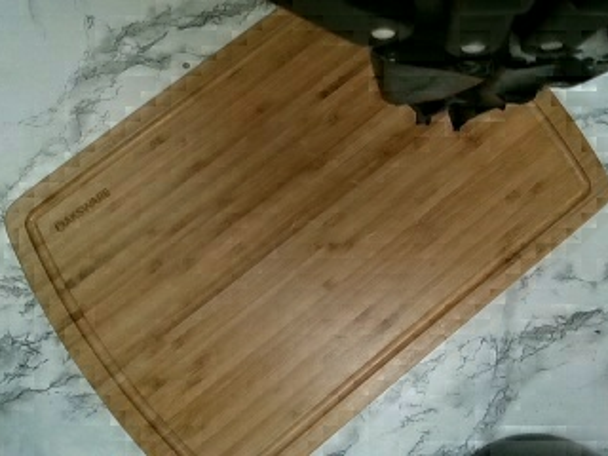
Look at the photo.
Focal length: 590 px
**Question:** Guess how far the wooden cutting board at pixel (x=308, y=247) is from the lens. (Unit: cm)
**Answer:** 45.6 cm

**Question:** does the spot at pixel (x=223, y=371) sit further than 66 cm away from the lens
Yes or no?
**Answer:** No

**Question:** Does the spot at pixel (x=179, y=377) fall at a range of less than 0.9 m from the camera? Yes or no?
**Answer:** Yes

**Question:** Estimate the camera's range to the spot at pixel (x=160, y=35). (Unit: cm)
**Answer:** 51.7 cm

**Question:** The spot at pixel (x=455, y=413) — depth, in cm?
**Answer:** 43.4 cm

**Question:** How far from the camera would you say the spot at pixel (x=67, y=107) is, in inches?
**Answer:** 20.1 in

